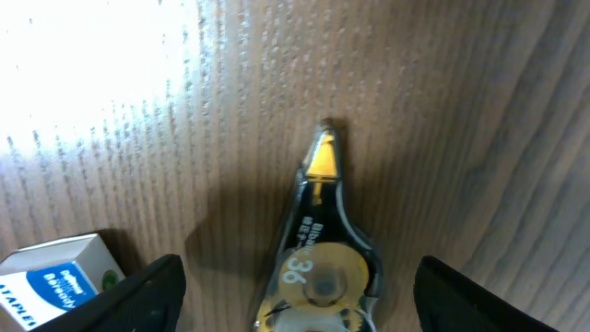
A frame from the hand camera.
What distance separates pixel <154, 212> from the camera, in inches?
3.7 in
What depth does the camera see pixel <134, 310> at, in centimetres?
6.8 cm
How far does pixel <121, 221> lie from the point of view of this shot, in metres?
0.095 m
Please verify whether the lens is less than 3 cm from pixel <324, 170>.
no
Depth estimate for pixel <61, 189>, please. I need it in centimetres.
8.9 cm
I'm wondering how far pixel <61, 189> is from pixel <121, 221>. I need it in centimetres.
1.9 cm
